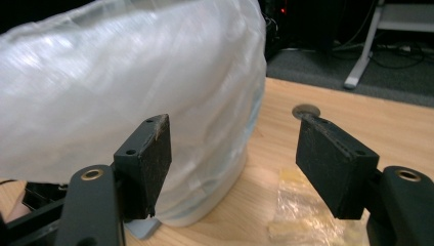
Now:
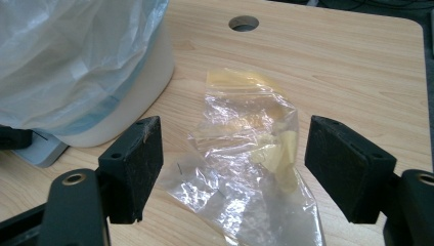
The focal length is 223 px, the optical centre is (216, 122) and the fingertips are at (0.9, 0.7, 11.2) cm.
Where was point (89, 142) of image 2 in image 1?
[180, 223]
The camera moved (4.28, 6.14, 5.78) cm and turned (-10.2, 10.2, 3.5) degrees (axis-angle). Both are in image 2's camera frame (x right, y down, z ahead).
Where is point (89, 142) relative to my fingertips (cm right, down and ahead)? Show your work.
Same point in image 1: (180, 223)
Lens distortion: small
Without the rotation = (180, 223) rotated by (10.2, -10.2, -3.5) degrees = (146, 184)
Parallax in x = 146 - 89 = 57 px
Pixels from centre = 146 - 216 = -70 px
Depth = (focal length * move right - pixels from centre * move ahead) / parallax = (223 * 4.28 - (-70) * 5.78) / 57 = (954.44 - (-404.6)) / 57 = 1359.04 / 57 = 23.8 cm
Right of the camera = (x - centre x) * depth / focal length = (89 - 216) * 23.8 / 223 = -13.6 cm
Down from the camera = (y - centre y) * depth / focal length = (142 - 122) * 23.8 / 223 = 2.1 cm
From the fingertips = (right, down, depth) - fingertips = (-13.6, 2.1, 23.8) - (0.9, 0.7, 11.2) = (-14.5, 1.4, 12.6) cm
Would the fingertips close on that exact spot? no
